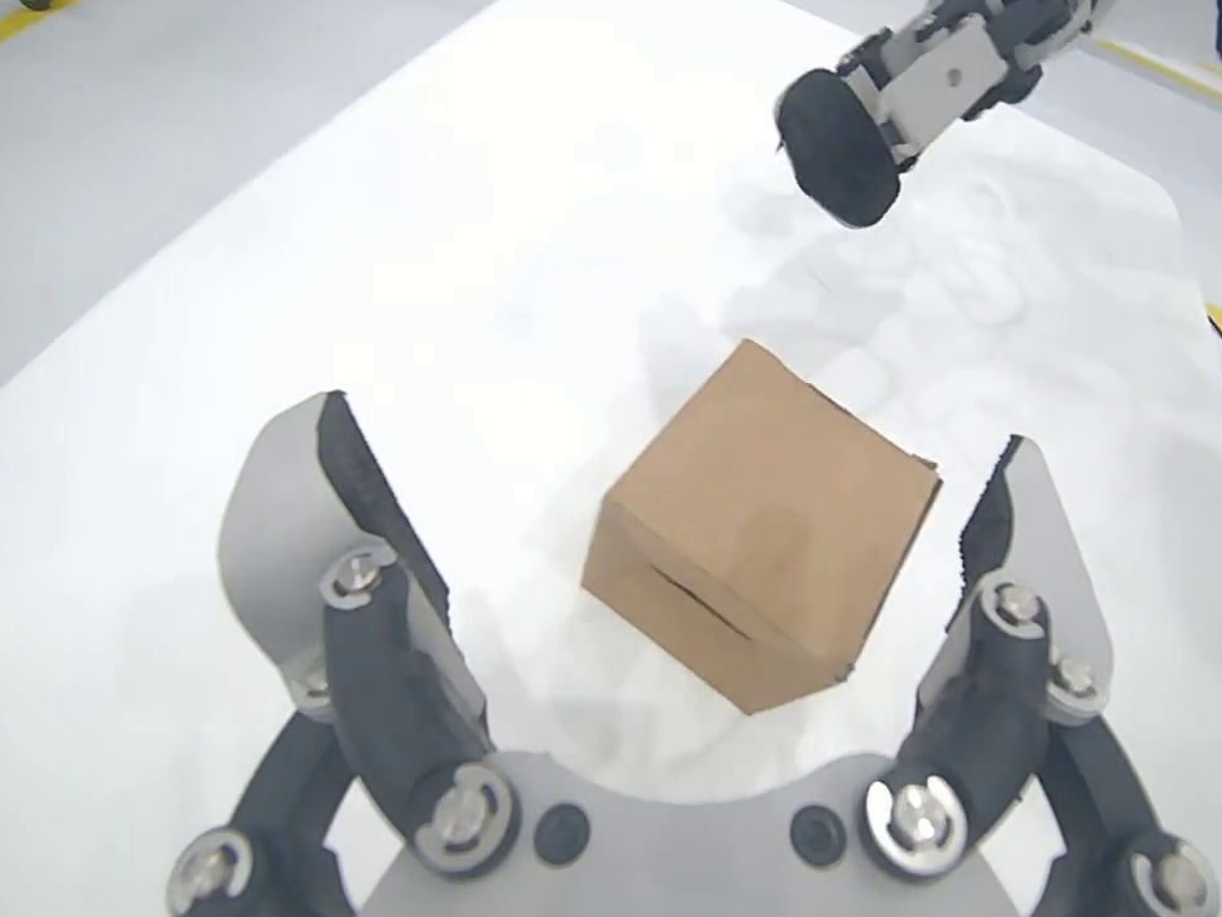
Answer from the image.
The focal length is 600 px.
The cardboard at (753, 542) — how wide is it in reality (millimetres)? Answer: My estimate is 80 millimetres.
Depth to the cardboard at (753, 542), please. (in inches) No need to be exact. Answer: About 7 inches.
